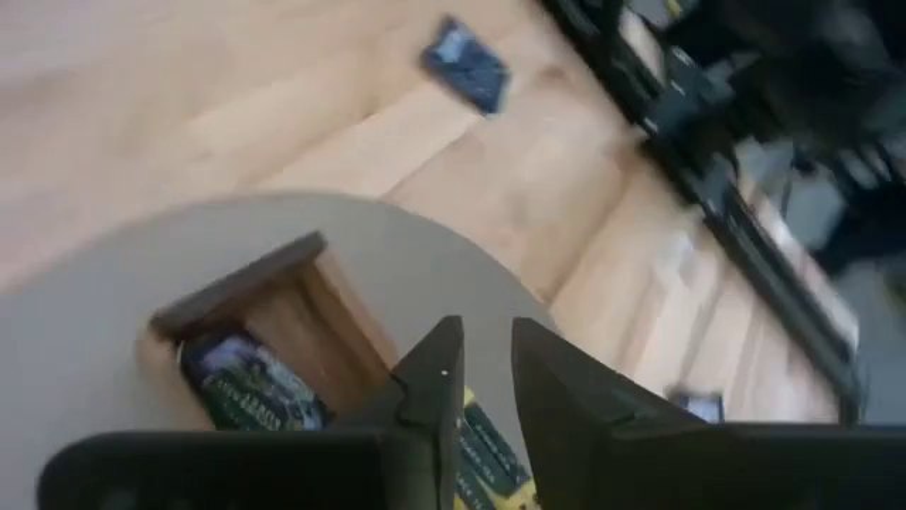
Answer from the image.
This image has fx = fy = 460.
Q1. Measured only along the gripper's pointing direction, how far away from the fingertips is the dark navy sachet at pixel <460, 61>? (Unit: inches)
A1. 11.8

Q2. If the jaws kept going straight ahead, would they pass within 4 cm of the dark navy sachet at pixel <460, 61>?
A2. nope

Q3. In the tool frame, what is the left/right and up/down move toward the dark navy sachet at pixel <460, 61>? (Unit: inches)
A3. 0.1 to the left, then 2.9 up

